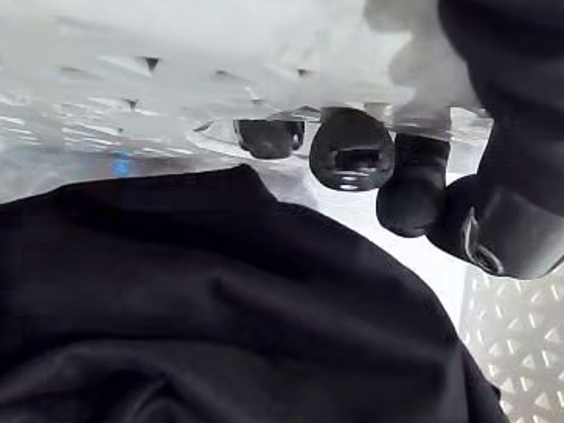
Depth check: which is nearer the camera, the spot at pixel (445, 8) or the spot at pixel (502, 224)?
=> spot at pixel (445, 8)
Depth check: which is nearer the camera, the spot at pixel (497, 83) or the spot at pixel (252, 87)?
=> spot at pixel (497, 83)
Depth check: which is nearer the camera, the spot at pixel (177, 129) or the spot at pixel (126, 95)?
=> spot at pixel (126, 95)
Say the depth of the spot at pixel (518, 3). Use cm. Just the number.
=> 4.7
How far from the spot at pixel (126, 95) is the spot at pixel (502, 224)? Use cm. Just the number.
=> 8.8
